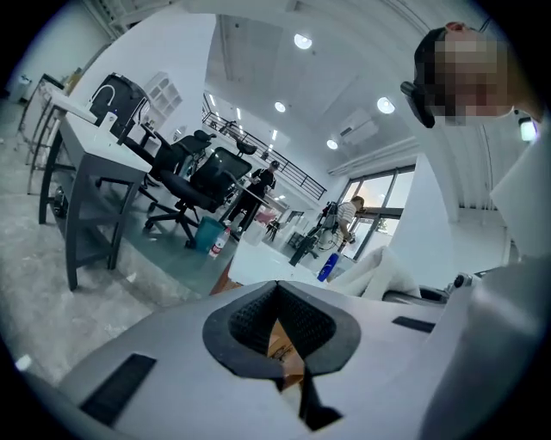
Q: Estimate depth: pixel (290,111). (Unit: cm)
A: 540.8 cm
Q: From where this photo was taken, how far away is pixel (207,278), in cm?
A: 85.0 cm
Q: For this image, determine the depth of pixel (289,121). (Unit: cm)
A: 598.0 cm
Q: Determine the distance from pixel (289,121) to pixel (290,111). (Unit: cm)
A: 60.7 cm
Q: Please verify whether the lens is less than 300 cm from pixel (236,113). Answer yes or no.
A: No
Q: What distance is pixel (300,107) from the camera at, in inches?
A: 196.4 in
